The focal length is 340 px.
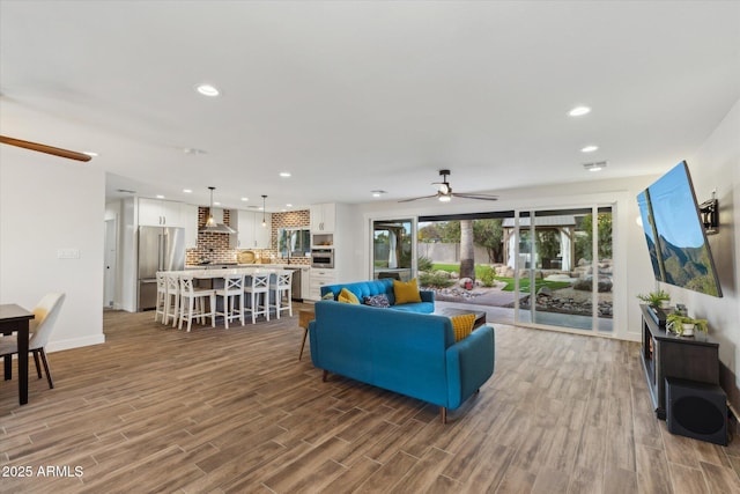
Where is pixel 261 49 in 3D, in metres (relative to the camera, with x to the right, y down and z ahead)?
(-0.59, -1.08, 1.87)

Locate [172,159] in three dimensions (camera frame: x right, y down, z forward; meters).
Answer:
(-2.40, -1.07, 4.16)

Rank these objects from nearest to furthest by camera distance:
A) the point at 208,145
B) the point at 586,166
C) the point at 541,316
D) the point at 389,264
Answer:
the point at 208,145
the point at 586,166
the point at 541,316
the point at 389,264

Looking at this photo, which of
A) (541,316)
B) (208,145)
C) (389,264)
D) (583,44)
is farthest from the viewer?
(389,264)

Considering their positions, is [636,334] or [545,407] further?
[636,334]

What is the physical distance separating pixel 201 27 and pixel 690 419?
3976 mm

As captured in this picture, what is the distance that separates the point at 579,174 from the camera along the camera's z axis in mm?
4789

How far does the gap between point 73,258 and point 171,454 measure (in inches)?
143

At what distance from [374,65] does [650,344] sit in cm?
377

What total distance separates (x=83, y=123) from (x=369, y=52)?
272cm

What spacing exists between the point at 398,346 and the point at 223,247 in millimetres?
7411

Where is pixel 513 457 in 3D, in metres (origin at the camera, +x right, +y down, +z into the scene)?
(0.93, 1.36, 2.21)

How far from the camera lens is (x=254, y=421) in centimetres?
262

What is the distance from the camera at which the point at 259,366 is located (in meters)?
3.85

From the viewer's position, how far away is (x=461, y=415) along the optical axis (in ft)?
9.06

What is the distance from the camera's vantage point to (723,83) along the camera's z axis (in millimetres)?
2244

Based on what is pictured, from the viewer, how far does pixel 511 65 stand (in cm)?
201

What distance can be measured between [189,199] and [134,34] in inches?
250

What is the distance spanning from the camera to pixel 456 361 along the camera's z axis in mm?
2539

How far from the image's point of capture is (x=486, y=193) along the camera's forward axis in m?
6.45

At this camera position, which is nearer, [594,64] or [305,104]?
[594,64]

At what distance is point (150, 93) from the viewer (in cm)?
239

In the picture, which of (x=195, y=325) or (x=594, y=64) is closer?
(x=594, y=64)
